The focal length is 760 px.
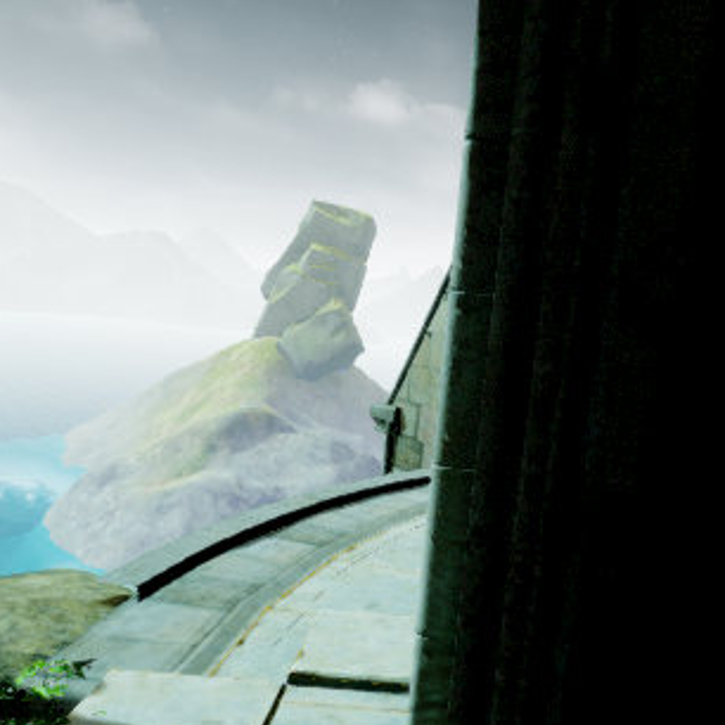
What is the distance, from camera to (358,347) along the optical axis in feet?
245

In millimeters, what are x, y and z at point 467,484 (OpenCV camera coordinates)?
(390, 451, 2722)

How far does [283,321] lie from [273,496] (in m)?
28.7

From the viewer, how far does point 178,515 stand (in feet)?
159

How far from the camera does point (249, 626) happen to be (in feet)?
13.8

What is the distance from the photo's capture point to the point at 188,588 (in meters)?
4.72

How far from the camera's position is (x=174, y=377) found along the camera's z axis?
78.7 meters

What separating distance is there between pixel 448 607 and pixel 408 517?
387 centimetres

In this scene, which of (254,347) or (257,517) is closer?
(257,517)

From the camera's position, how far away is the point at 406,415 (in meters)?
8.80

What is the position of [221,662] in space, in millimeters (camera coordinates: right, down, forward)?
(-678, 1488, 3776)

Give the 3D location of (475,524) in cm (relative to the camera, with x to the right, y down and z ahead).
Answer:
(39, 56, 252)

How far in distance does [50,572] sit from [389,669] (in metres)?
2.77

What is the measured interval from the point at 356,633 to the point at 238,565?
1422 mm

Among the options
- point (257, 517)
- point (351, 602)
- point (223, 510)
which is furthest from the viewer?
point (223, 510)

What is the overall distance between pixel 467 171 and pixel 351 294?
247 ft

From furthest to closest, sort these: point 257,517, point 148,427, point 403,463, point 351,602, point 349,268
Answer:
point 349,268 → point 148,427 → point 403,463 → point 257,517 → point 351,602

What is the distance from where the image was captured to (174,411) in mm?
72392

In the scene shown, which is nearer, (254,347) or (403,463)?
(403,463)

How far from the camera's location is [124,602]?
447cm

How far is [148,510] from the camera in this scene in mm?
49109

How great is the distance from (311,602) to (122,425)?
76.3 metres
